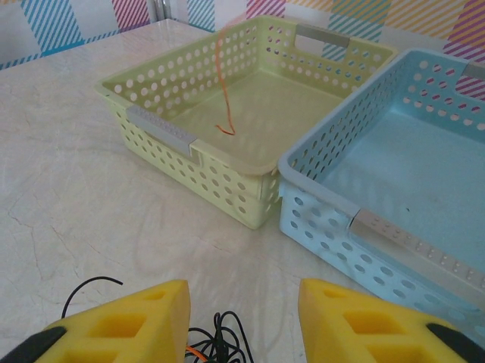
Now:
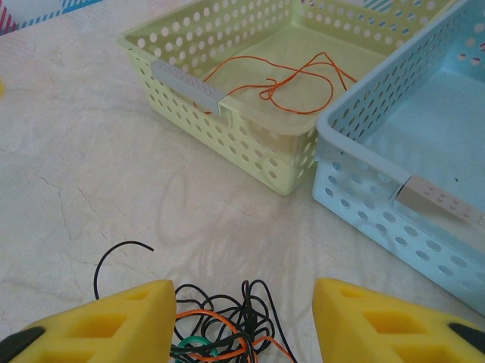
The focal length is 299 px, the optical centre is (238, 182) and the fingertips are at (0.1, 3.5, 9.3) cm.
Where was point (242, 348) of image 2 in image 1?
out of view
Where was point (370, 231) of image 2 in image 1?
[332, 260]
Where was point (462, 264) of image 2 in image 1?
[412, 287]
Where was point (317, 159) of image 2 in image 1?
[282, 195]
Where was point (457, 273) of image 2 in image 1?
[409, 295]
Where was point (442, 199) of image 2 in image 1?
[386, 229]
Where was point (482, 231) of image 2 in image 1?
[420, 257]
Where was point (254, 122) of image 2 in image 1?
[222, 163]
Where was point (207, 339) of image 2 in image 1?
out of view
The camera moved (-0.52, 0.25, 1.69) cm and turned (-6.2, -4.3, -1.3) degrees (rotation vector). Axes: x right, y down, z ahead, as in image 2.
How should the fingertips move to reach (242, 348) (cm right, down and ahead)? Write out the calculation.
Match in image 1: out of view, so can't triangulate
Depth by eye ≈ 16.8 cm
Right of the camera = (x - centre x) × depth / focal length = (242 - 238) × 16.8 / 299 = 0.2 cm
Down from the camera = (y - centre y) × depth / focal length = (348 - 182) × 16.8 / 299 = 9.3 cm
Offset = (right, down, depth) - fingertips = (0.2, 9.3, 16.8) - (0.1, 3.5, 9.3) = (0.1, 5.8, 7.5) cm
If I closed now, would that point be between the fingertips? no
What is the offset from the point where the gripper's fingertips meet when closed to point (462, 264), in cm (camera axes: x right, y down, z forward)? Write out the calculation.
Match in image 1: (412, 287)
Lens distortion: small
Corrected for the turn = (412, 287) rotated by (6.2, 4.3, 1.3) degrees = (435, 260)
Shift in x = 435 - 462 = -27 px
Pixels from centre = 435 - 238 = 197 px
Depth = (focal length × move right - pixels from centre × move ahead) / shift = (299 × (-0.52) - 197 × 1.69) / (-27) = (-155.48 - 332.93) / (-27) = -488.41 / (-27) = 18.1 cm
Right of the camera = (x - centre x) × depth / focal length = (462 - 238) × 18.1 / 299 = 13.6 cm
Down from the camera = (y - centre y) × depth / focal length = (264 - 182) × 18.1 / 299 = 5.0 cm
Offset = (right, down, depth) - fingertips = (13.6, 5.0, 18.1) - (0.1, 3.5, 9.3) = (13.5, 1.5, 8.8) cm
If I closed now, would that point be between the fingertips? no
